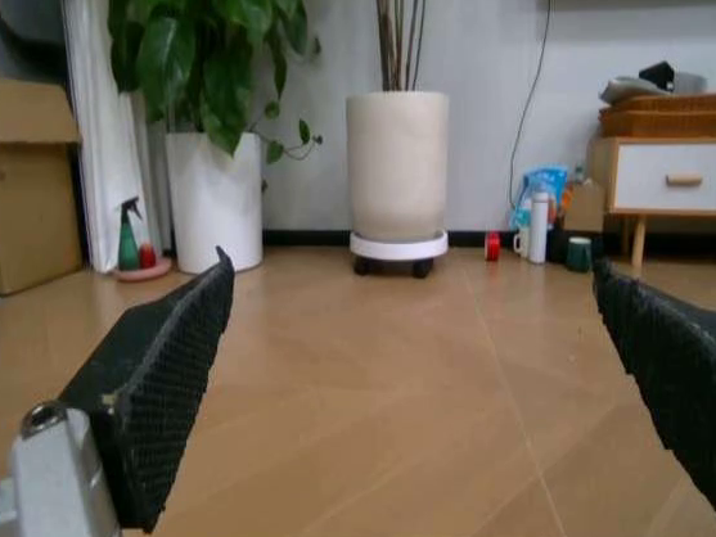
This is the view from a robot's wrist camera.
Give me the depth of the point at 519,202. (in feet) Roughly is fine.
Depth: 6 ft.
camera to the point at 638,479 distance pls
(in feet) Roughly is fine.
Roughly 2 ft from the viewpoint.
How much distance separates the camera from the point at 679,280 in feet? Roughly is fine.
The point at 679,280 sits about 5 ft away.
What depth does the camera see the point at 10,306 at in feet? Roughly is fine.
The depth is 5 ft.
